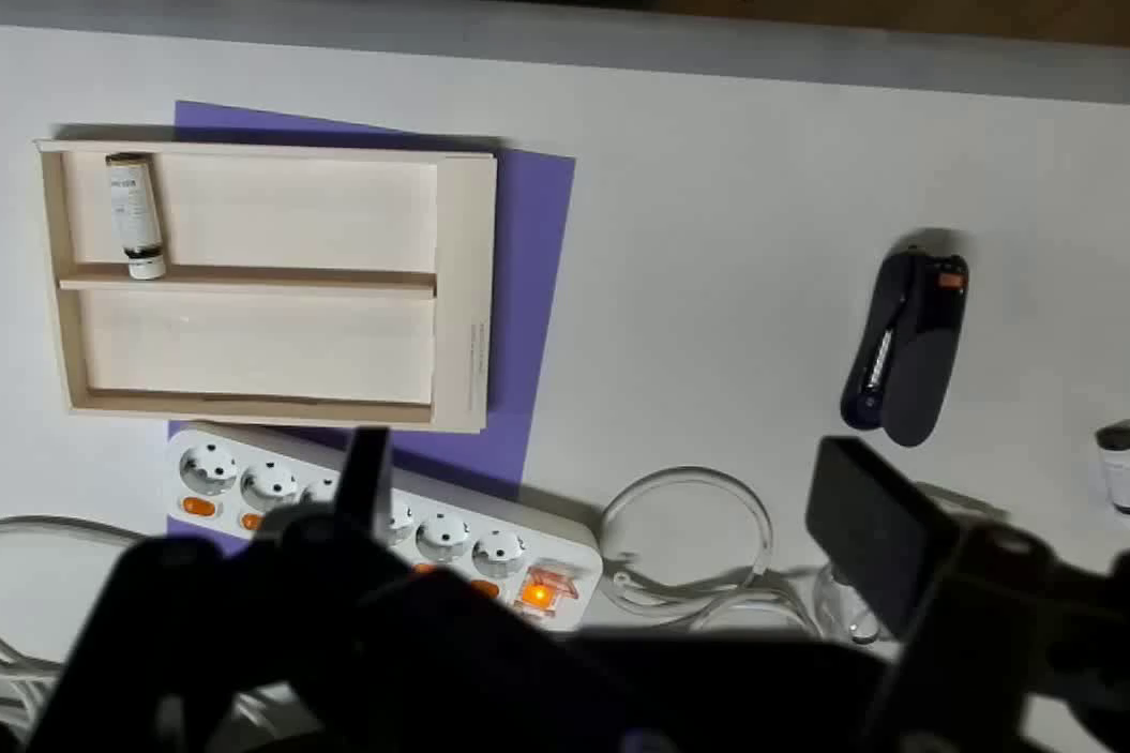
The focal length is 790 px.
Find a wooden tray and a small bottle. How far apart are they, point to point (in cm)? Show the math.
Wooden tray: pixel (464, 302), depth ≈ 52.7 cm
Small bottle: pixel (136, 201), depth ≈ 49.8 cm
Gap in the image plane ≈ 21.6 cm
Depth gap = 52.7 - 49.8 = 2.9 cm
Straight-line distance = sqrt(gap in the image plane^2 + depth gap^2) = sqrt(21.6^2 + 2.9^2) = 21.8 cm
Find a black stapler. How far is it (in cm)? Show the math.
Pixel: (916, 346)
Opposite edges: (883, 429), (934, 255)
Apparent span = sqrt((934 - 883)^2 + (429 - 255)^2) = 181 px
Physical span ≈ 11.9 cm
Depth = focal length * physical span / apparent span = 790 * 11.9 / 181 = 51.9 cm
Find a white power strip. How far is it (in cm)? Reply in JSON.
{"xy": [469, 522], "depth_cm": 55.1}
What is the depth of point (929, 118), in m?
0.504
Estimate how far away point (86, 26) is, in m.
0.478
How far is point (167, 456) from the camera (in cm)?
53.4
